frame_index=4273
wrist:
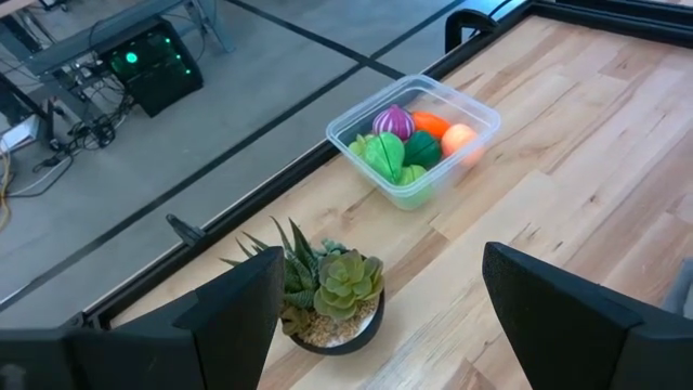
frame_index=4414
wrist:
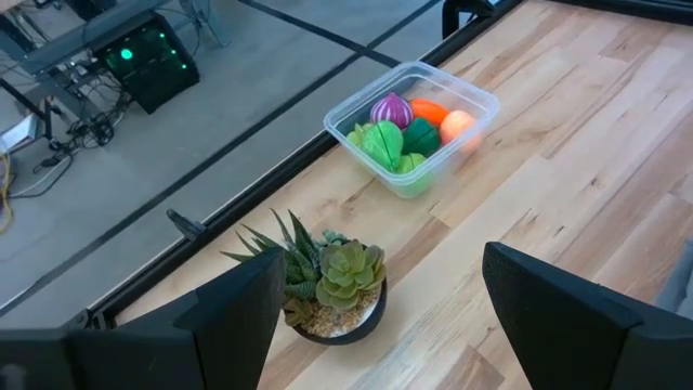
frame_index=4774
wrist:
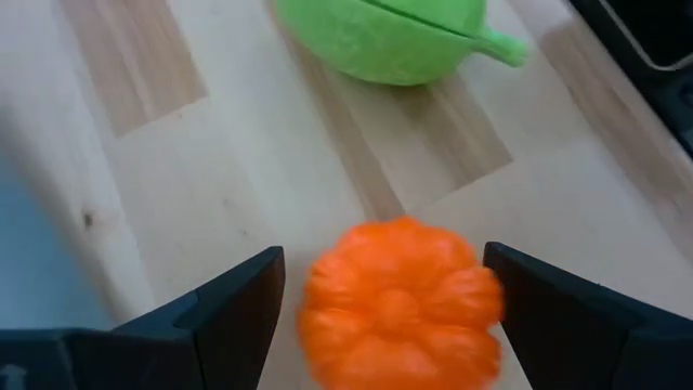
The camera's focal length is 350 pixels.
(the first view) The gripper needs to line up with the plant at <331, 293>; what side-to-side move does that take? left 2.8 cm
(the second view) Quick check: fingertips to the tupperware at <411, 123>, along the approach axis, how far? about 36.2 cm
